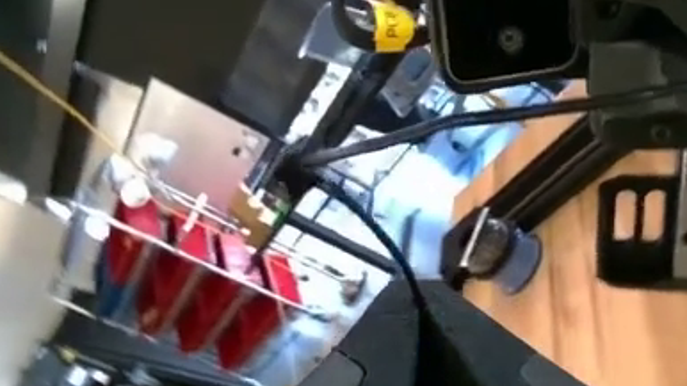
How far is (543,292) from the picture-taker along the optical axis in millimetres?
534

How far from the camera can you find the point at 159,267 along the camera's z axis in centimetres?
398.7

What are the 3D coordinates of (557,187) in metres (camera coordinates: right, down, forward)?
(0.217, -0.005, 0.576)

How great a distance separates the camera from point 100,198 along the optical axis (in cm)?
380.7

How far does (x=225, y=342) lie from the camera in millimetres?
4195

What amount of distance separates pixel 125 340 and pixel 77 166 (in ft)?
4.16

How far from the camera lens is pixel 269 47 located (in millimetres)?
3535

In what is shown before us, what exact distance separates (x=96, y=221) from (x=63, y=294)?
698 mm

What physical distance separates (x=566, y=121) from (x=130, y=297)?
3.94 m

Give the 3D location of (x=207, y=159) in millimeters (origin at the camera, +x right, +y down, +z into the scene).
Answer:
(-896, -221, 3855)

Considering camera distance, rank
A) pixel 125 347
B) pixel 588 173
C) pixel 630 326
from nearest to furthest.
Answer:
pixel 630 326 < pixel 588 173 < pixel 125 347

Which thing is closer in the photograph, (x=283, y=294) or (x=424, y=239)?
(x=424, y=239)

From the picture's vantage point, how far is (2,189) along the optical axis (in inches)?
170.32

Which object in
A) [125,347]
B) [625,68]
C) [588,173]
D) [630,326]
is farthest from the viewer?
[125,347]

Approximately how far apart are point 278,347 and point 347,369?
13.783 feet

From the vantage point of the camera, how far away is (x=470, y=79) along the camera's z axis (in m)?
0.19

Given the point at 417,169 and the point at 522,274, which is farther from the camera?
the point at 417,169

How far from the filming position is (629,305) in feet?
1.40

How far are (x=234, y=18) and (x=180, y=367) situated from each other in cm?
227.0

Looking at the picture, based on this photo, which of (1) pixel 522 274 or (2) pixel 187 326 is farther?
(2) pixel 187 326

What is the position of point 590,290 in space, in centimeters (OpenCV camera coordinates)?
(20.8, 8.3, 47.5)

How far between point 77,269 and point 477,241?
4.01 metres

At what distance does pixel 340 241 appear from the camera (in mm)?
3378
